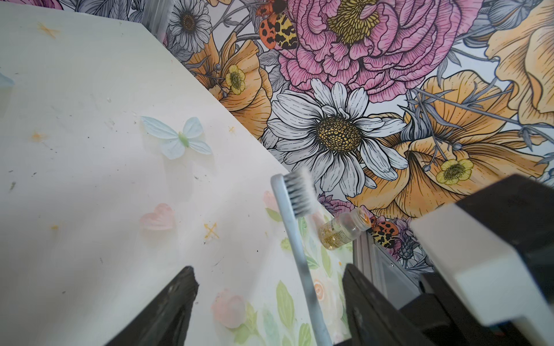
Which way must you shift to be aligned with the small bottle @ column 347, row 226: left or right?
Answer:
Right, as far as I can tell.
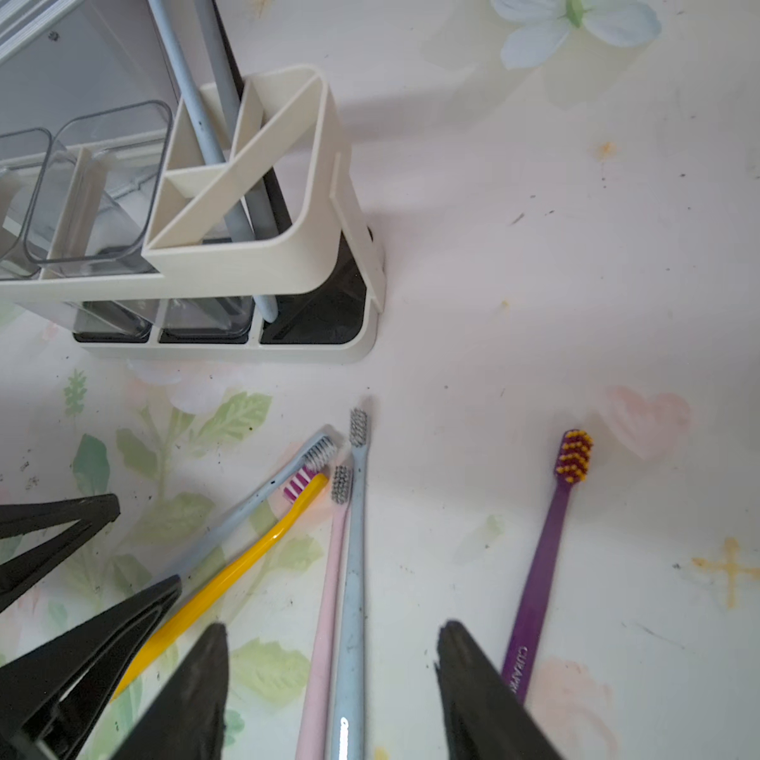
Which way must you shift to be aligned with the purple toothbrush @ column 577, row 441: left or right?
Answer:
Right, as far as I can tell.
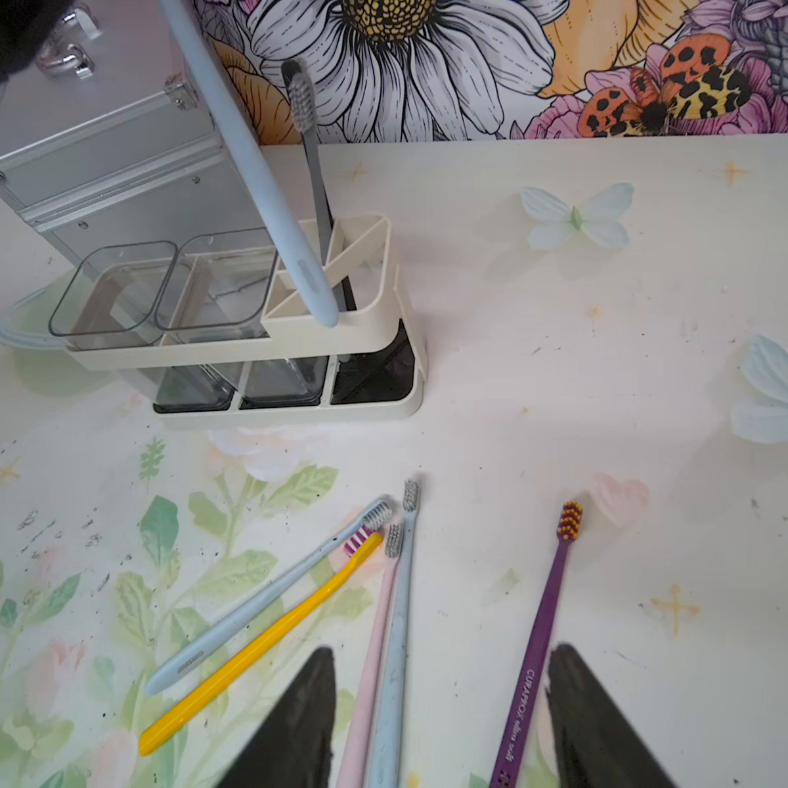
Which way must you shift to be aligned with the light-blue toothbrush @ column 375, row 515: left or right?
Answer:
Left, as far as I can tell.
